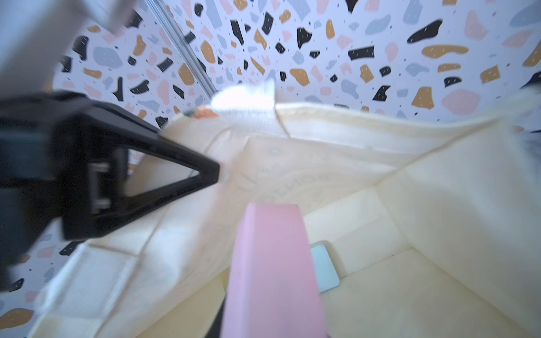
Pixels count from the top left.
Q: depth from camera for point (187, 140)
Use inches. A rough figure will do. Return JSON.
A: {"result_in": 5}
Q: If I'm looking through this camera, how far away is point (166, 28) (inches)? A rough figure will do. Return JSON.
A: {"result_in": 23}
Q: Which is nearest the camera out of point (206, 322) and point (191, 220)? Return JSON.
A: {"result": "point (191, 220)"}
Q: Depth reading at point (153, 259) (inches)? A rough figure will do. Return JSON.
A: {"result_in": 6}
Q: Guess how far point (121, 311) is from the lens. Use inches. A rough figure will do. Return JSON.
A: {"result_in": 5}
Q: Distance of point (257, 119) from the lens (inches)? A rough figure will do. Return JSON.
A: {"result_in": 5}
